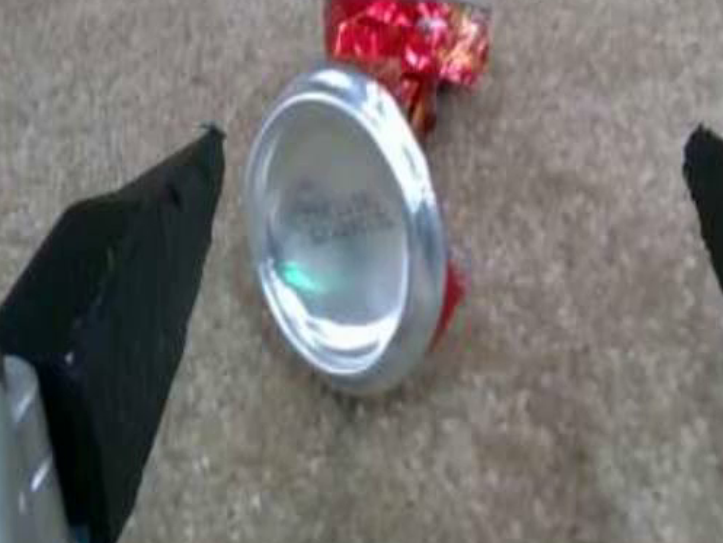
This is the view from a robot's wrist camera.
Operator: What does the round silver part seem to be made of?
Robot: Shiny metal, likely aluminum
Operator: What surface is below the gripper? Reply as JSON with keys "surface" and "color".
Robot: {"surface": "carpet", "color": "beige"}
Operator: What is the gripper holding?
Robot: Nothing; its jaws are open
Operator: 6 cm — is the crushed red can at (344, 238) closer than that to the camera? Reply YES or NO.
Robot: NO
